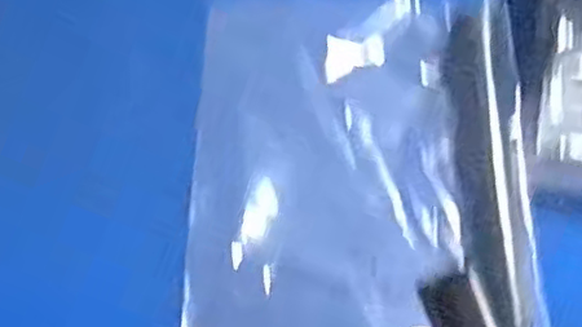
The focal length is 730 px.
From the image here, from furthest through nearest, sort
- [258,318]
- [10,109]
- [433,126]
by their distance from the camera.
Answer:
[10,109]
[433,126]
[258,318]

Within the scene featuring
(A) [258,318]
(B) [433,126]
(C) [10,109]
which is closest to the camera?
(A) [258,318]

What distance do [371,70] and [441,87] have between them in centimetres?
5.1

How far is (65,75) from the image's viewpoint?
0.650m

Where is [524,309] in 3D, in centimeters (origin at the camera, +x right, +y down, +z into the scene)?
(13.9, 8.7, 43.0)

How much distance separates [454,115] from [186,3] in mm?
286

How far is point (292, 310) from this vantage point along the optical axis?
43.4 cm

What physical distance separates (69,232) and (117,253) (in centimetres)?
4.7

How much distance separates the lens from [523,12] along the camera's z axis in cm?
52.2

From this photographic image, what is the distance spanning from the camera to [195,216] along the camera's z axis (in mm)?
468

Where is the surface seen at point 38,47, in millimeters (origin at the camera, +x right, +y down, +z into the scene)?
(-219, -100, 640)

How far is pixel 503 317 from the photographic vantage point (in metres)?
0.436

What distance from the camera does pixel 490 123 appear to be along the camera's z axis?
0.480 m

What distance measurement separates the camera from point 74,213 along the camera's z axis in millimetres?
657

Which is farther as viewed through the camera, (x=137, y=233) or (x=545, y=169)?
(x=137, y=233)

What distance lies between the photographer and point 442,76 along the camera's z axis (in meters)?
0.517

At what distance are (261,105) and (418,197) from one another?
12.4 cm

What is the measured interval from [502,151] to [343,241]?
118 mm

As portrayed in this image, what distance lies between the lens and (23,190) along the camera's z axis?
0.647 meters

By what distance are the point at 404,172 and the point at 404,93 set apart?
6.3 cm

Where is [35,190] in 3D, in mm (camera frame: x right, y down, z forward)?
(-228, 25, 649)

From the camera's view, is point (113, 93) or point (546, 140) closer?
point (546, 140)

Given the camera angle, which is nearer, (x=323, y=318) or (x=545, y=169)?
(x=323, y=318)
